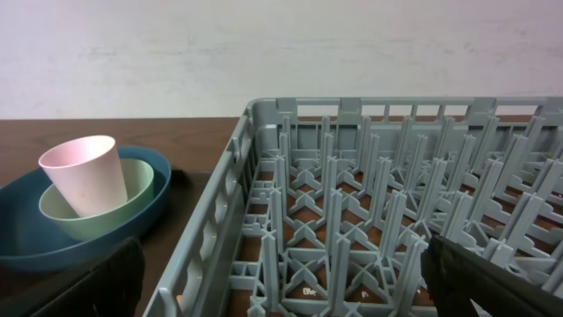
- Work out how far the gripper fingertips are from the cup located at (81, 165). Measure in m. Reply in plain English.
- The cup located at (81, 165) is 0.284 m away.
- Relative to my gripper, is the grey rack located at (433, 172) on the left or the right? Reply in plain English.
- Right, as far as I can tell.
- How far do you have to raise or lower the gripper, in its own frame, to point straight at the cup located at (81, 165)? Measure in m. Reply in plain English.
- Shift 0.058 m down.
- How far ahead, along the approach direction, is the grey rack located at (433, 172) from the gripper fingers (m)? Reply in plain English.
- Something like 0.183 m.
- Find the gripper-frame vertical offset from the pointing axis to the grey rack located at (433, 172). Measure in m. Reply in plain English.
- It's 0.061 m down.
